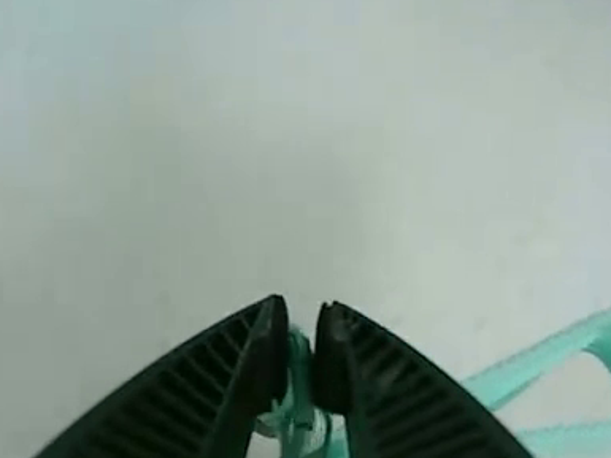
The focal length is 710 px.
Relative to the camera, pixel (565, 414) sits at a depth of 13.1 in.
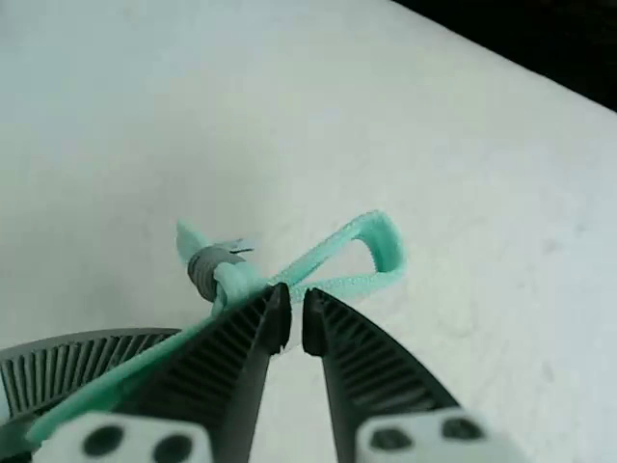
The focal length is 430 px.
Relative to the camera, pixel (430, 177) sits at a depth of 14.5 in.
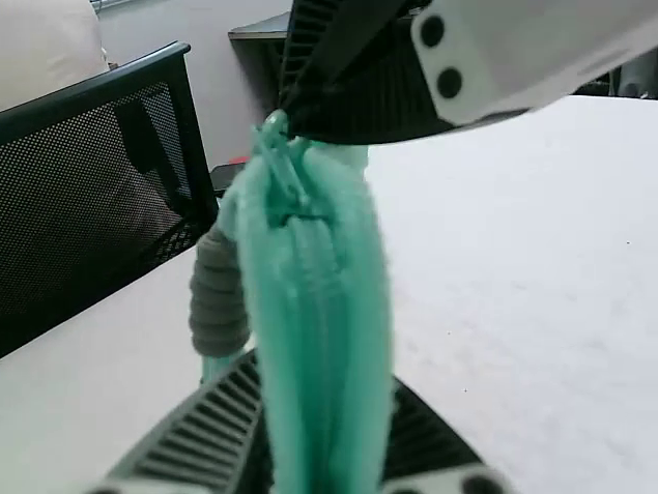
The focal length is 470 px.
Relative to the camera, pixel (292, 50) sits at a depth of 5.5 in.
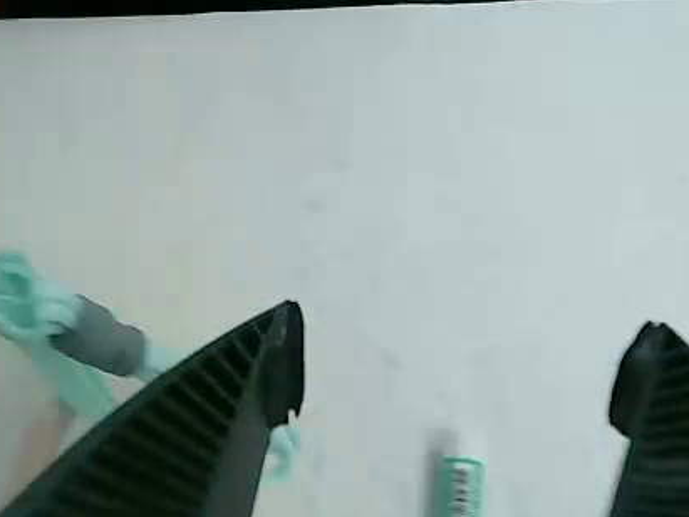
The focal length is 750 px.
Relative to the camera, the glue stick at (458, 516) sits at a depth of 13.8 in.
